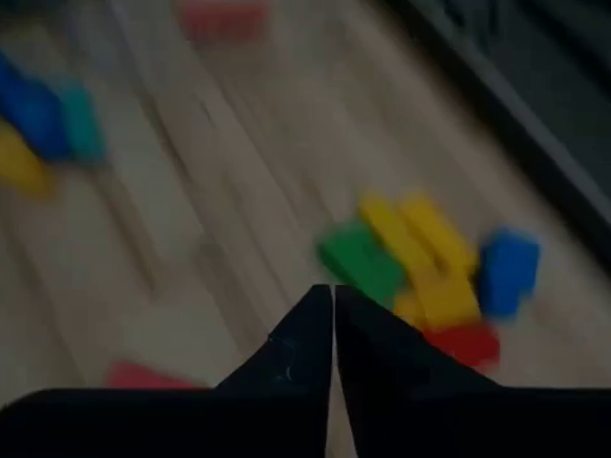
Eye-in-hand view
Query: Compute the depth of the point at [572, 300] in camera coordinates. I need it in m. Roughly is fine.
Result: The depth is 0.32 metres.
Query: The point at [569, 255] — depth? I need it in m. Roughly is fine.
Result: About 0.33 metres from the camera.
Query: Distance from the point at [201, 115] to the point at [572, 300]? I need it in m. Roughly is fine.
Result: About 0.34 metres apart.
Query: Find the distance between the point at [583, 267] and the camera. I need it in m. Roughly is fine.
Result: The point at [583, 267] sits about 0.33 metres away.
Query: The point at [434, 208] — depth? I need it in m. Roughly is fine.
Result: Approximately 0.33 metres.
